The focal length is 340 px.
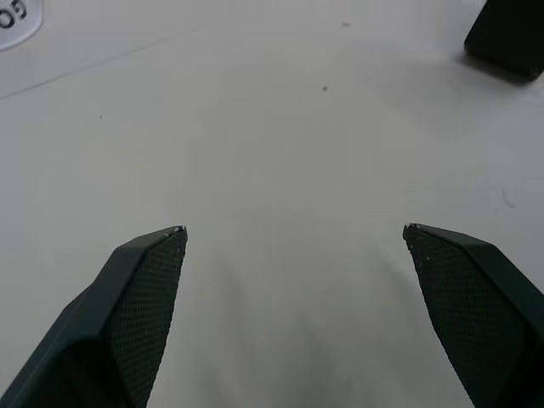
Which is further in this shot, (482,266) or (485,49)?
(485,49)

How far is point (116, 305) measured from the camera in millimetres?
60

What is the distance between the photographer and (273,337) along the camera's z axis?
0.127 meters

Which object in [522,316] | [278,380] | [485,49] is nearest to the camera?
[522,316]

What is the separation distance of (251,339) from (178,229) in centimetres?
5.4

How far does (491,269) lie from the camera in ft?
0.221

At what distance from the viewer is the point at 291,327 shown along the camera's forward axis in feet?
0.421

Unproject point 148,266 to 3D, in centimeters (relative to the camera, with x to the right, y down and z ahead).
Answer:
(-2.7, 1.4, 7.3)

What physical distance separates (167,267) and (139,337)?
0.074 feet

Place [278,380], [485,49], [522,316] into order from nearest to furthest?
[522,316] → [278,380] → [485,49]

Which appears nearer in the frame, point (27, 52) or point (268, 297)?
point (268, 297)

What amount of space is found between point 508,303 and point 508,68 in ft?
0.718

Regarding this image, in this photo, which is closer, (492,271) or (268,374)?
(492,271)

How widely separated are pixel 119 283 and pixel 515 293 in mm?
74

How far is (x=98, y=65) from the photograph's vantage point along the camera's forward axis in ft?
0.811

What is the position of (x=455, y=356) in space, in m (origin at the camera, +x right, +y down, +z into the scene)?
(0.043, 0.036, 0.078)

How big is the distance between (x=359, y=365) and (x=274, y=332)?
0.109 feet

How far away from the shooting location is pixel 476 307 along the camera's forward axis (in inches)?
2.74

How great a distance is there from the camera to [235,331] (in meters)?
0.126

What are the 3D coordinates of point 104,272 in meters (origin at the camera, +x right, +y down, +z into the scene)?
(-0.034, 0.014, 0.067)

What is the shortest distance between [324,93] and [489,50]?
0.112 meters

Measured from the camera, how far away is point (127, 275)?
6.6 centimetres

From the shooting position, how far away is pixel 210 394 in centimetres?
11.0
